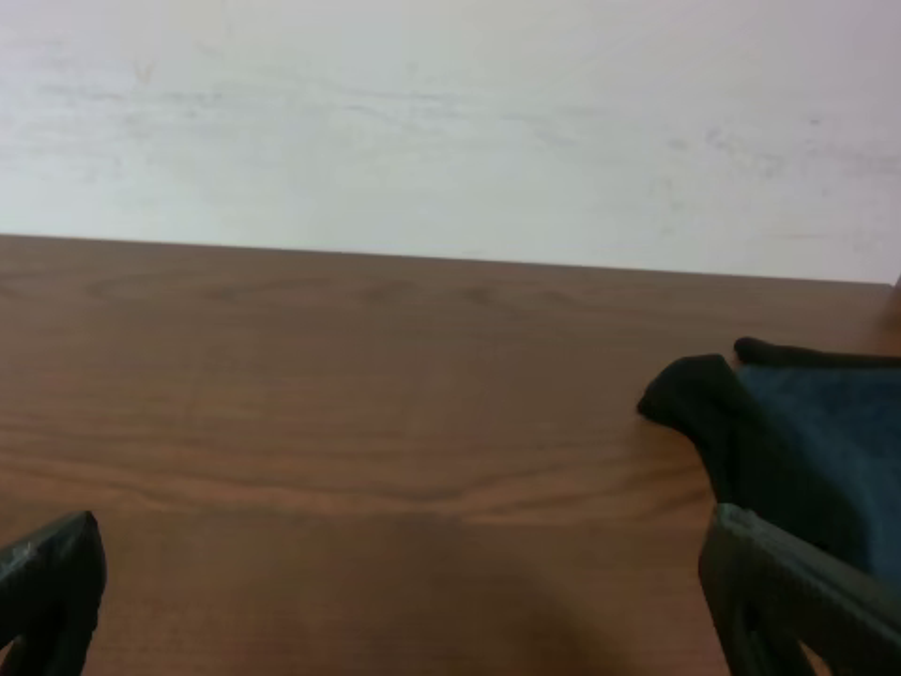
(1) Is the navy-blue denim-like cloth at [883, 425] left or right of the robot hand?
Solution: Right.
